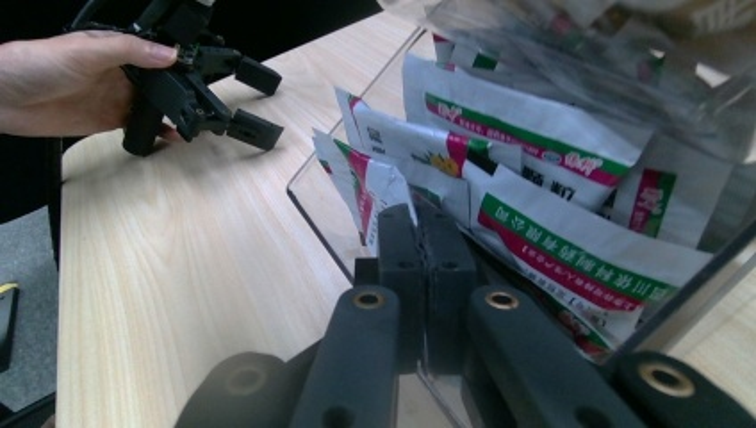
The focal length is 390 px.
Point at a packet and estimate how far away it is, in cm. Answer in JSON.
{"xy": [582, 154], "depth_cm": 9.5}
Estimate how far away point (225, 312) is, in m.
0.22
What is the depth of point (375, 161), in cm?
13.6
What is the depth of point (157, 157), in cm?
35.2
